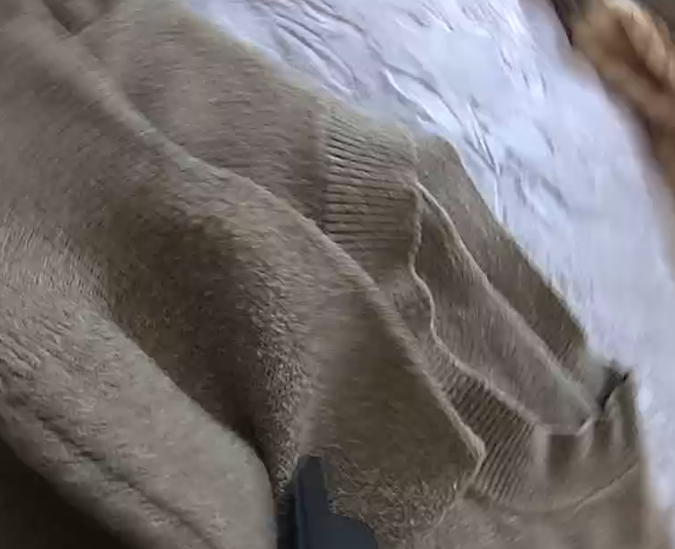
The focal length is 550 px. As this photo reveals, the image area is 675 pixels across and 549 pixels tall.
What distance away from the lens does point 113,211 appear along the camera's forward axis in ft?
0.348

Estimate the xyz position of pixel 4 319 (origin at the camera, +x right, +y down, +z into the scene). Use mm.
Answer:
(-52, 6, 76)

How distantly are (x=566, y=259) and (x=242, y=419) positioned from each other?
192 millimetres

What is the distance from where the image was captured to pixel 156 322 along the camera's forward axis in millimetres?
105

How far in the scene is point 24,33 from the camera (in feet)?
0.387

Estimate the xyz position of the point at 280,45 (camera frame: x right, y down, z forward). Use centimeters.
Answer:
(-1.9, -8.6, 19.6)

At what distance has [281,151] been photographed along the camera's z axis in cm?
14.7

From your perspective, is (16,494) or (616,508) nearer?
(16,494)

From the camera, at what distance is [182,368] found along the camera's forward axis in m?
0.105

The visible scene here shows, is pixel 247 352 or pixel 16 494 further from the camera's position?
pixel 247 352

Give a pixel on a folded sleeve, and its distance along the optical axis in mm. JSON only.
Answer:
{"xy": [64, 337], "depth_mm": 81}

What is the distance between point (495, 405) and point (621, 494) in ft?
0.245

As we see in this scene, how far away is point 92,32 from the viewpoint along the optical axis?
0.135 meters

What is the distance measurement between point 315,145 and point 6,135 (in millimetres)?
81

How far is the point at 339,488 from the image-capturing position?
11.8 centimetres

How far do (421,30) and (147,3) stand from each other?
156mm

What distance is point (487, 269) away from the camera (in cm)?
18.4

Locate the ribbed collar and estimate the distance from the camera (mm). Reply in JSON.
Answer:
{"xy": [501, 435], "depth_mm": 154}

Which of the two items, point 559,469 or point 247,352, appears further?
point 559,469
